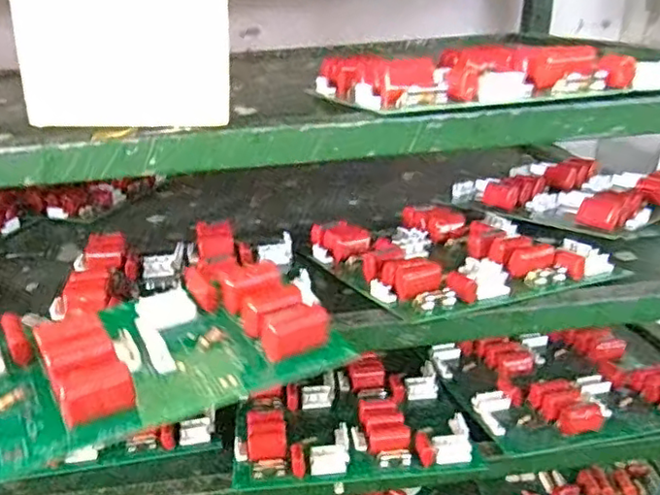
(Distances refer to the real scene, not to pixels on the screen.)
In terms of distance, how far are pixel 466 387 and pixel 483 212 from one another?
156 mm

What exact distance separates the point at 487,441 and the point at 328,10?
0.683 m

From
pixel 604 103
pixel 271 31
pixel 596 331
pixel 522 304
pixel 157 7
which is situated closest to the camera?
pixel 157 7

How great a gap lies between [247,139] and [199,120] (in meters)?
0.025

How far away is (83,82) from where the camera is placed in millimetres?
310

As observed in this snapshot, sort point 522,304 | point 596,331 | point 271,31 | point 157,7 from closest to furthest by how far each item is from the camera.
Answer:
point 157,7 < point 522,304 < point 596,331 < point 271,31

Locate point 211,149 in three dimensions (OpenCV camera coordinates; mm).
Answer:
(-62, -47, 328)

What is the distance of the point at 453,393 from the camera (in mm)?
517

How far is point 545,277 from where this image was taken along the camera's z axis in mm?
423

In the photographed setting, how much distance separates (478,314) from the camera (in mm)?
391

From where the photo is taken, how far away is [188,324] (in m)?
0.288

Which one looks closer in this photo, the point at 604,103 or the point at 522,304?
the point at 604,103

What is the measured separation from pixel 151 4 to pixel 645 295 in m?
0.337

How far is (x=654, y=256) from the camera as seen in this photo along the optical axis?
0.525m

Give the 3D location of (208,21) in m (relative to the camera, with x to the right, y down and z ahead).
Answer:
(-0.059, -0.102, 0.310)

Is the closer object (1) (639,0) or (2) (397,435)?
(2) (397,435)

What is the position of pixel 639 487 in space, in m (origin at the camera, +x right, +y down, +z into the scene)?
(0.290, 0.229, 0.570)

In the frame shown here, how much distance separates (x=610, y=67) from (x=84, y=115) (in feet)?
0.908

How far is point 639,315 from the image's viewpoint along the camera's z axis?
41.8 centimetres

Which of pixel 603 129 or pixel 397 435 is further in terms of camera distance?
pixel 397 435

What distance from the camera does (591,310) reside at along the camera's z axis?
15.74 inches

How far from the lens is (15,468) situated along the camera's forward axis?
0.209 meters
